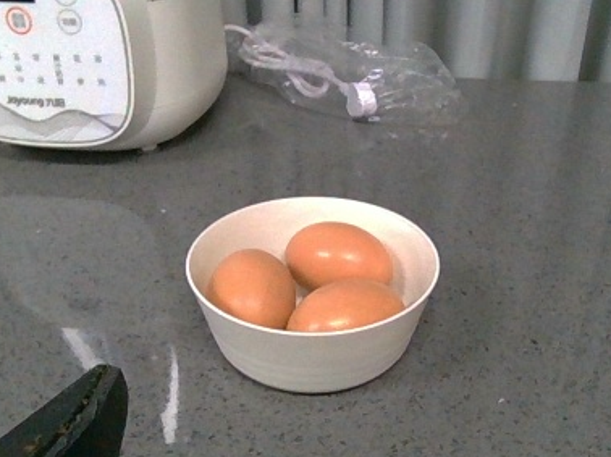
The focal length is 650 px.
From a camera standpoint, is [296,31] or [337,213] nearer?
[337,213]

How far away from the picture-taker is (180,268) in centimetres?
37.8

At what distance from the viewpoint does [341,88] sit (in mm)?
610

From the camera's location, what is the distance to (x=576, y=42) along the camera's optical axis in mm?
693

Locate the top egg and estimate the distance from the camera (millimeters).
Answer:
[340, 252], 321 millimeters

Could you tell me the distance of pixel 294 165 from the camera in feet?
1.661

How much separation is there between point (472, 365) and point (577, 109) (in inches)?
16.13

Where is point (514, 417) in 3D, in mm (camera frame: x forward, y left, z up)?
(273, -90, -82)

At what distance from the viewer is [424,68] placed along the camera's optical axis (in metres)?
0.598

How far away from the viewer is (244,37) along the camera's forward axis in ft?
2.259

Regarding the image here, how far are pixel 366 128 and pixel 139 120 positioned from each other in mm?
200

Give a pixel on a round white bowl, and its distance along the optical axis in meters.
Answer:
[314,346], 0.257 meters

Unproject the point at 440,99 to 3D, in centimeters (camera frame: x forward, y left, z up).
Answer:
(58.9, -12.4, 11.8)

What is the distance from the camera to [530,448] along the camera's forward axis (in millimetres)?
259

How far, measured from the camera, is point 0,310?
34.6 cm

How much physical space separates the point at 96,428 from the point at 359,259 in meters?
0.238

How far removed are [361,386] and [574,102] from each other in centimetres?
46.3

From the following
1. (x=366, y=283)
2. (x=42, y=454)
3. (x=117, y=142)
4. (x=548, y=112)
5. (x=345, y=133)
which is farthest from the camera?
(x=548, y=112)

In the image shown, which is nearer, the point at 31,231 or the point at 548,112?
the point at 31,231
